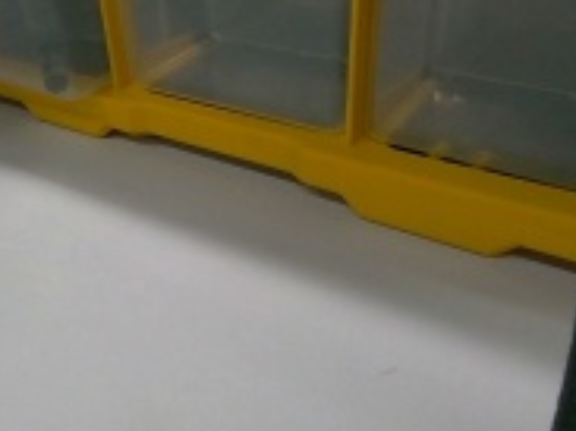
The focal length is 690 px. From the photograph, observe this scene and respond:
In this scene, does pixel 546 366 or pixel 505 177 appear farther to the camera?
pixel 505 177

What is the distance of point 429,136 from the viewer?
25.9 centimetres

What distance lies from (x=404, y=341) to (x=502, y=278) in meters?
0.044

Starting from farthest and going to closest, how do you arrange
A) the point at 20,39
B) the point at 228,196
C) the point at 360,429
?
the point at 20,39 → the point at 228,196 → the point at 360,429

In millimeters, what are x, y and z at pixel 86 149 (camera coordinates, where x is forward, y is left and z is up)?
(326, 98, 33)

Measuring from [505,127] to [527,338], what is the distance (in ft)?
0.232

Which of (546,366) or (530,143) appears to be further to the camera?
(530,143)

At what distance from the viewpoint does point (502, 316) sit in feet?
0.733

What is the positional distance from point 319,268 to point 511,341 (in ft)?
0.213

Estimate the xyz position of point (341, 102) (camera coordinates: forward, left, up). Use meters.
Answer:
(0.268, -0.018, 0.042)

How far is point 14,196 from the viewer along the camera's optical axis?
0.967ft

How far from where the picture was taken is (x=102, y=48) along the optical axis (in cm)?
31.6

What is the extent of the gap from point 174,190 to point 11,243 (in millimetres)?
73

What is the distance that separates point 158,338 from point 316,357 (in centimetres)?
5.1

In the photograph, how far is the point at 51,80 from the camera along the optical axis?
309mm

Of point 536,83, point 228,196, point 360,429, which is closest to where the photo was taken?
point 360,429

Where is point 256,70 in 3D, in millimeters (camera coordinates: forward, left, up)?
(284, 14, 58)

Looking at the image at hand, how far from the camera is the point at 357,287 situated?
236 mm

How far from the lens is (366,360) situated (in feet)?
0.684

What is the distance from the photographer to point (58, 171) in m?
0.310

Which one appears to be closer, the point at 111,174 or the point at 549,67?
the point at 549,67

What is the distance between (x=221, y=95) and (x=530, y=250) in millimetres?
136

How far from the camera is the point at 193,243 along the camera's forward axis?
0.260 metres
